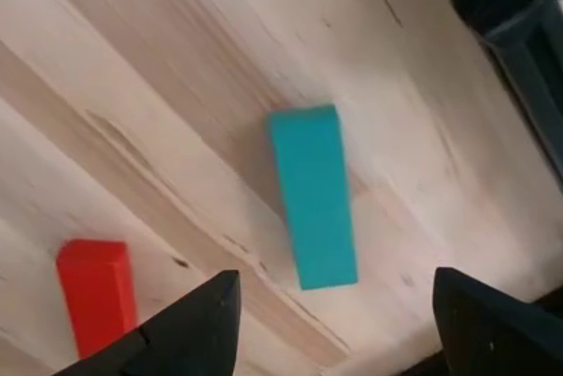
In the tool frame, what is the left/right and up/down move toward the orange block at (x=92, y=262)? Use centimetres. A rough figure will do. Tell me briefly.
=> Move the gripper 9 centimeters left and 3 centimeters down.
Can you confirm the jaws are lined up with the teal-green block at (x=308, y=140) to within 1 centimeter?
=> no
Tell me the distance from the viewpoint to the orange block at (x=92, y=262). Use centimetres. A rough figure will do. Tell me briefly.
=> That's 18 centimeters.
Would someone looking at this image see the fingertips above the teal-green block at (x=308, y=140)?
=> No.
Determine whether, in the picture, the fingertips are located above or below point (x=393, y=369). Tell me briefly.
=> In the picture, the fingertips are above point (x=393, y=369).
